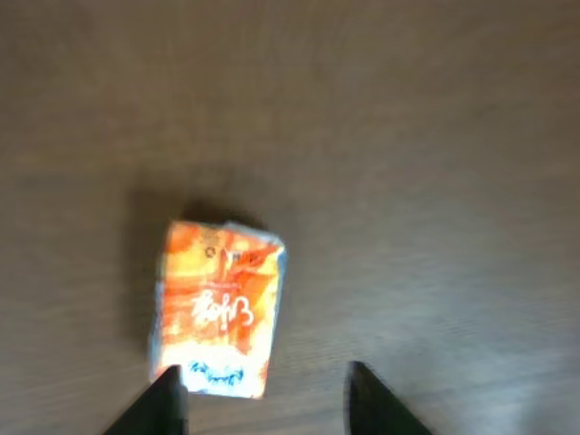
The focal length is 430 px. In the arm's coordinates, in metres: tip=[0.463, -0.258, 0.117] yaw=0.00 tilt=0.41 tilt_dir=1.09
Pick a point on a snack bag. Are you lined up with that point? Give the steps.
Snack bag: pixel (222, 266)
Spot straight below the gripper: (225, 293)
Offset right in the picture: about -0.001 m
Offset up in the picture: about 0.011 m
Picture right, in the arm's axes = (cos(yaw), sin(yaw)) = (cos(0.00), sin(0.00)) = (1.000, 0.000)
Picture up, in the arm's axes = (-sin(yaw), cos(yaw)) = (0.000, 1.000)
Move = offset right * picture right + offset up * picture up = -0.001 * (1.000, 0.000) + 0.011 * (0.000, 1.000) = (-0.001, 0.011) m
Target = tip + move = (0.463, -0.258) + (-0.001, 0.011) = (0.462, -0.247) m
Length of the move = sqrt((-0.001)^2 + 0.011^2) = 0.011 m
Lined up (within 0.02 m)? 0.011 < 0.02, so yes
